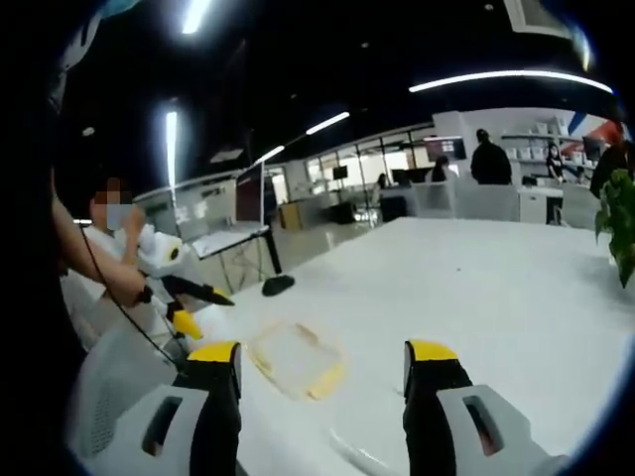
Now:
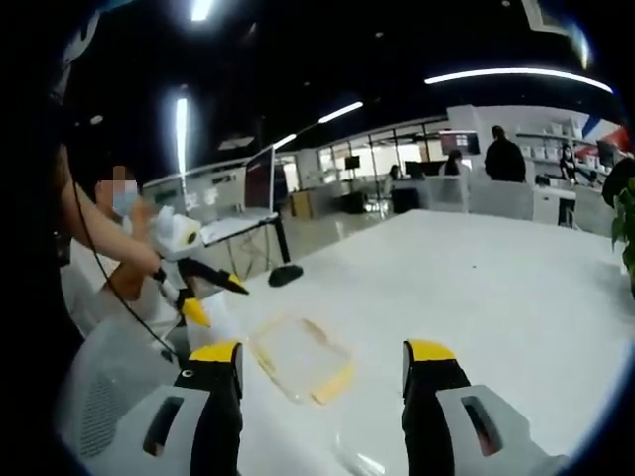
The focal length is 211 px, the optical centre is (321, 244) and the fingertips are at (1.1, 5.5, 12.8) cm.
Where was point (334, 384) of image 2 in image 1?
[326, 381]
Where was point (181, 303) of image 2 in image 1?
[171, 316]
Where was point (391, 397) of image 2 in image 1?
[386, 393]
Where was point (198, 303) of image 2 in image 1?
[190, 316]
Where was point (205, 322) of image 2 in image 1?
[198, 333]
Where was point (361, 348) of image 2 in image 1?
[353, 349]
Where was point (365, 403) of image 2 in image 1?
[358, 397]
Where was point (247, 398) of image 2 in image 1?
[245, 397]
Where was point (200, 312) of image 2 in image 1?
[192, 324]
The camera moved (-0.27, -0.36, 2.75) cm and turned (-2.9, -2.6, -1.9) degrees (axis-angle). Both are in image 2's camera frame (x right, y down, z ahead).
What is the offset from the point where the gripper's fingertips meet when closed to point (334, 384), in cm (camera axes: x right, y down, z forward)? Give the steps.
Match in image 1: (326, 381)
Lens distortion: too large to triangulate
Estimated depth ≈ 23.1 cm
Right of the camera ≈ 1.7 cm
Down from the camera ≈ 18.3 cm
From the fingertips = (right, down, depth) − fingertips = (1.7, 18.3, 23.1) − (1.1, 5.5, 12.8) = (0.6, 12.8, 10.3) cm
Between the fingers? no
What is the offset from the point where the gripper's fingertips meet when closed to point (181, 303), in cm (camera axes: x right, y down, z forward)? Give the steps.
Match in image 1: (171, 316)
Lens distortion: too large to triangulate
Estimated depth ≈ 25.6 cm
Right of the camera ≈ -21.0 cm
Down from the camera ≈ 8.9 cm
From the fingertips = (right, down, depth) − fingertips = (-21.0, 8.9, 25.6) − (1.1, 5.5, 12.8) = (-22.1, 3.4, 12.8) cm
Between the fingers? no
